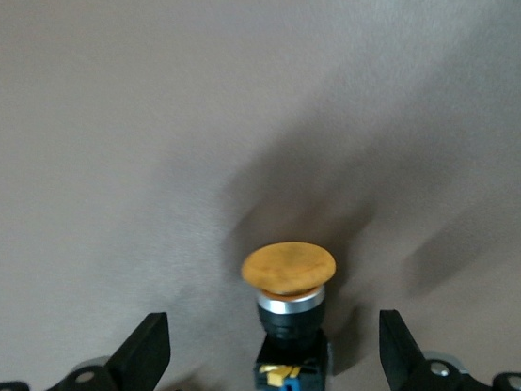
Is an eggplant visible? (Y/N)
N

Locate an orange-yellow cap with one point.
(287, 268)

